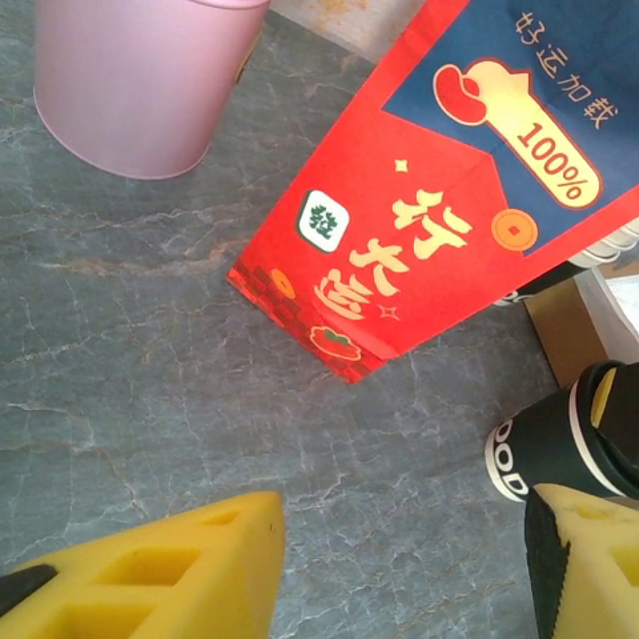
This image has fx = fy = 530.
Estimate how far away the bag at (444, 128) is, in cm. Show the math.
Physical size ~ 11.1 cm
Edges: (392, 49), (539, 274)
Size in the image = sqrt((539 - 392)**2 + (274 - 49)**2) = 269 px
Depth = focal length * physical size / size in the image = 530 * 11.1 / 269 = 21.9 cm
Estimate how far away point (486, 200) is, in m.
0.221
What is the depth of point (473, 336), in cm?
44.6
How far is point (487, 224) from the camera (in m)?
0.228
